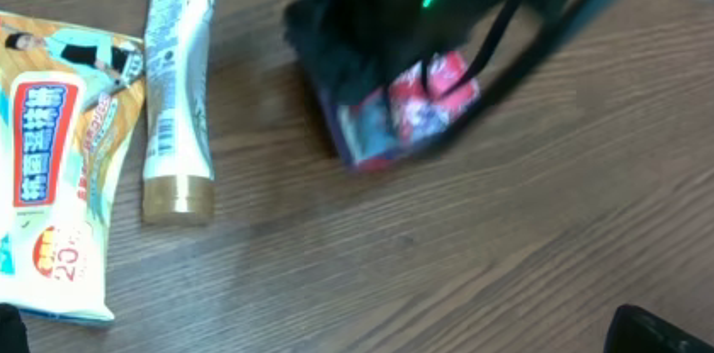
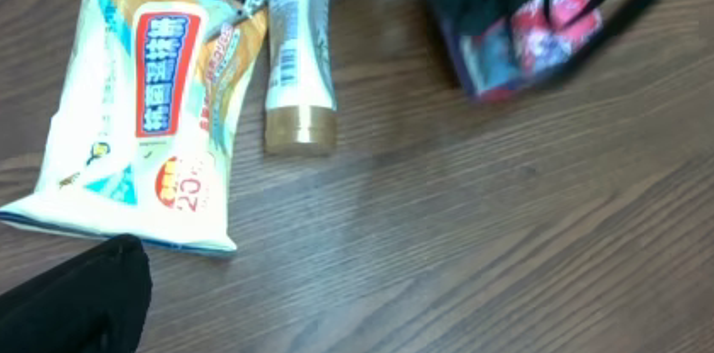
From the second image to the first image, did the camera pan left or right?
right

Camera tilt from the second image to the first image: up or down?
up

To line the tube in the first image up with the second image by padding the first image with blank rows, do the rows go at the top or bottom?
bottom

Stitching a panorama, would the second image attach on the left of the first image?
yes

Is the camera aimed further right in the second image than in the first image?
no

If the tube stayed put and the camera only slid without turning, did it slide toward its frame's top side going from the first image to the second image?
no

